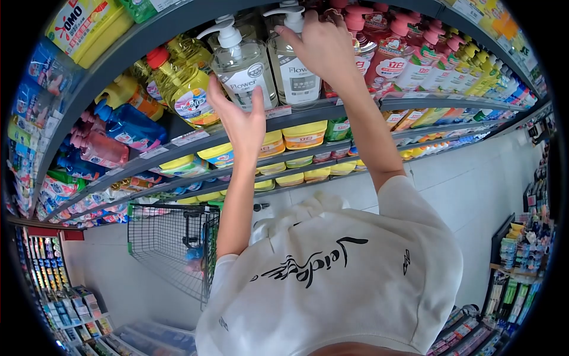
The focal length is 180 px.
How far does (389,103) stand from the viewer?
0.41 m

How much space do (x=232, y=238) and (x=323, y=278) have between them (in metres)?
0.20

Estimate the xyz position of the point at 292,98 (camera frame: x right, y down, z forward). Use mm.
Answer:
(17, -167, 359)

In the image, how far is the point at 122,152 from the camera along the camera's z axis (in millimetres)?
429

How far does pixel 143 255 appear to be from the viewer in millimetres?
904

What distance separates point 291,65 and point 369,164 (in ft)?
0.79

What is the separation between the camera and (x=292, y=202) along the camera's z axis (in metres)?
1.46

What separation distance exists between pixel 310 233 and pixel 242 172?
0.688 ft

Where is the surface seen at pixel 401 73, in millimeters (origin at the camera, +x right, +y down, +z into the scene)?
(265, -237, 296)

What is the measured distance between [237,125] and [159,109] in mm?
353

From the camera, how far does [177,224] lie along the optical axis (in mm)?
1227

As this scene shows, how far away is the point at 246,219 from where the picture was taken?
360mm

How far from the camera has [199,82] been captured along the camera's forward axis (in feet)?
0.90

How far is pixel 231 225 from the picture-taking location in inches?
13.39

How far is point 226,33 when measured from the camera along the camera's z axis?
0.643 feet

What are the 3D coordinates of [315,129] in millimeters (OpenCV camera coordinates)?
(101, -158, 566)
